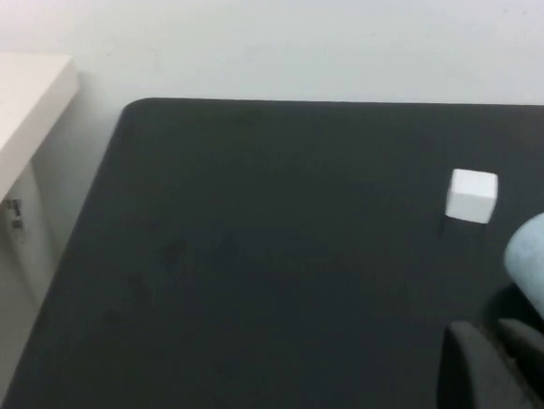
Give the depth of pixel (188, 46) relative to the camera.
63.1 cm, roughly.

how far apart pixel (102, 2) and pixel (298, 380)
About 45.2 cm, straight-line.

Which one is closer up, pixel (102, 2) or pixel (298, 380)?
Looks like pixel (298, 380).

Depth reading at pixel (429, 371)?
Maybe 36.4 cm.

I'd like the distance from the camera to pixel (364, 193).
I'd say 51.1 cm.

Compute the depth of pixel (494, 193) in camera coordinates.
I'd say 46.9 cm.

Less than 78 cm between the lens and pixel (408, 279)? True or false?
True.

